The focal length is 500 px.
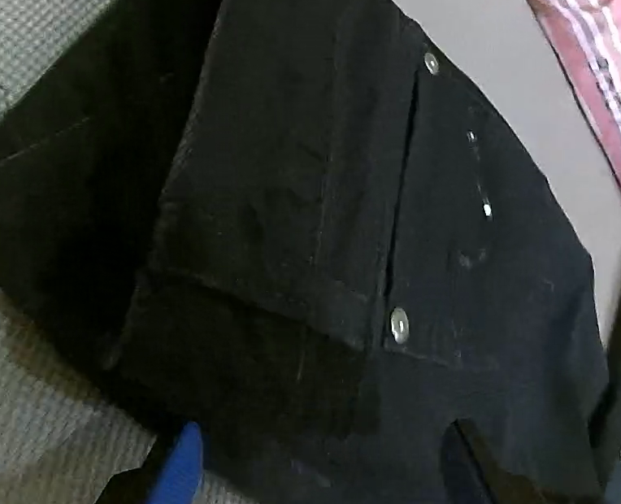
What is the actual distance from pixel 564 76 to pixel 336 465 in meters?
0.49

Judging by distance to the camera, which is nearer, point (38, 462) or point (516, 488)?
point (516, 488)

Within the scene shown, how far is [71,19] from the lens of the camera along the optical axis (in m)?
0.14

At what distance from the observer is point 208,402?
0.443ft

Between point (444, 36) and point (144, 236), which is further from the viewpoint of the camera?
point (444, 36)

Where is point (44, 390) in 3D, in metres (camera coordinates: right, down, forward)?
(-0.073, 0.037, 0.120)

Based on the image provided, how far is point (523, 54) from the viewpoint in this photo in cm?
38.8

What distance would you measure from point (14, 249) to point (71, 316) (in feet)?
0.08

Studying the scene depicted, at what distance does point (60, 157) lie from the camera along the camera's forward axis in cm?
12.0

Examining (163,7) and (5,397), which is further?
(163,7)

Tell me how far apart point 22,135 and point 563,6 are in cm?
49.2

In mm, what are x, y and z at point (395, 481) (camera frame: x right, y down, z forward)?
(34, 92, 185)

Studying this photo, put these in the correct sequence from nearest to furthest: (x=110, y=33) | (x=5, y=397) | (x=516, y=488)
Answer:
(x=516, y=488), (x=5, y=397), (x=110, y=33)

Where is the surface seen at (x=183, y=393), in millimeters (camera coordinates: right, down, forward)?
(-35, 38, 130)

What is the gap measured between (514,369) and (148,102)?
225 mm

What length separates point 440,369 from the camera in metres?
0.20

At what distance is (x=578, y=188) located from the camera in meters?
0.43

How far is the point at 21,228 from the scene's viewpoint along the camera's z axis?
110mm

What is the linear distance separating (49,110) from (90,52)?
2.6 cm

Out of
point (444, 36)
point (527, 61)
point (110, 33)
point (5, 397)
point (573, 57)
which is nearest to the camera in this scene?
point (5, 397)

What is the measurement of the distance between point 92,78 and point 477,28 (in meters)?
0.30

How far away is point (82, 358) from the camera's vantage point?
0.404ft

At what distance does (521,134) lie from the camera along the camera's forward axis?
351 mm
